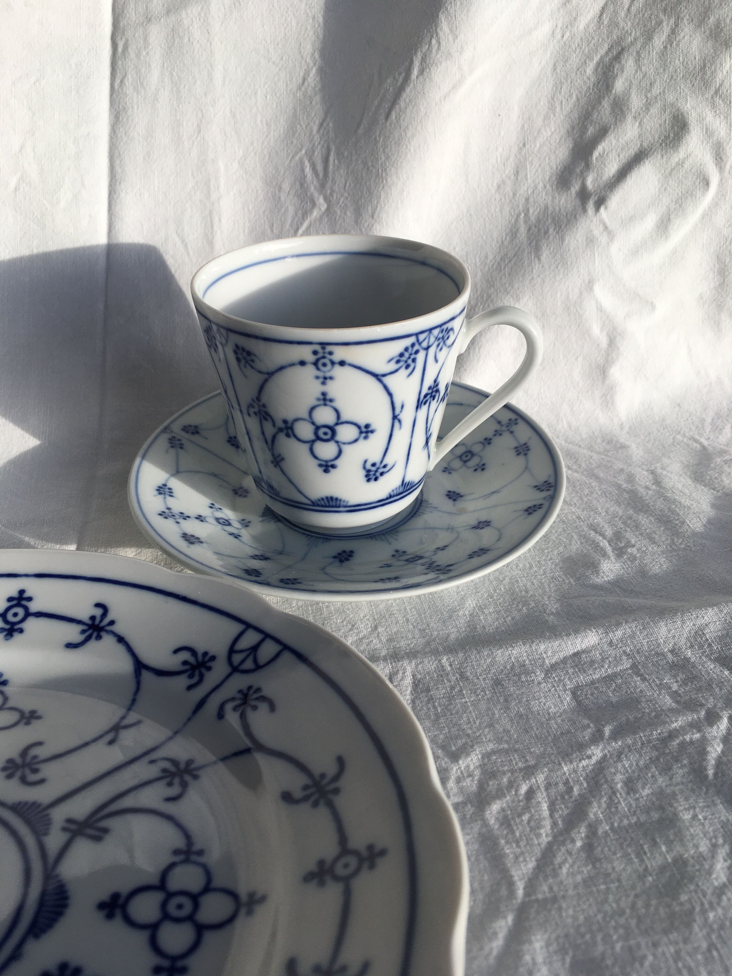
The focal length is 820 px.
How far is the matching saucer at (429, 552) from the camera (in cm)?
28.0
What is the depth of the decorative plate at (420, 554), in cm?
28.0
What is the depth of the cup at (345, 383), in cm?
26.2
